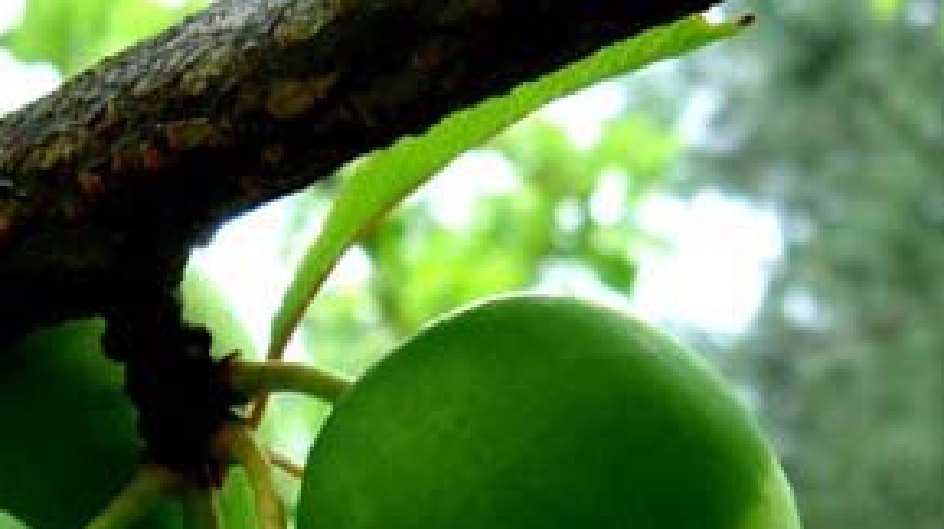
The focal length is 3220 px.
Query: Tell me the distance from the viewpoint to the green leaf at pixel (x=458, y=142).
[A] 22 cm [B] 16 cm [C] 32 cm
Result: [A]
